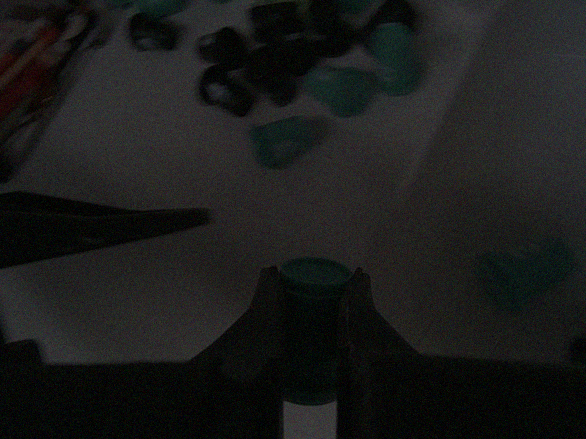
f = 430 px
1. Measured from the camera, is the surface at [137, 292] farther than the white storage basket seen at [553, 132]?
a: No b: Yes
b
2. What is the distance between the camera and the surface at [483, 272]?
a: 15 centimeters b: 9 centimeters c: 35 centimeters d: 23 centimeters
d
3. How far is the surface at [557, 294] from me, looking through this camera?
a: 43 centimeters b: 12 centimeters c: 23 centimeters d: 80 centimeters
c
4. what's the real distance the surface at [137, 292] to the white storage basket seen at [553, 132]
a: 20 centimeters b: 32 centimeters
b
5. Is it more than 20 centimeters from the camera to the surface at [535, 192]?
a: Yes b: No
a
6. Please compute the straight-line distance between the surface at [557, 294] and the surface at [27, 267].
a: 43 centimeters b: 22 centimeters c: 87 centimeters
a
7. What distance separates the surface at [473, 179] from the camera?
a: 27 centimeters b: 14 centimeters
a
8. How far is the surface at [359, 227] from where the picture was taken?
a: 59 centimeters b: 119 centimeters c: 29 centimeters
c
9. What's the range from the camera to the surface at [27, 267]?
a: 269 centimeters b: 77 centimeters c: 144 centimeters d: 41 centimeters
d
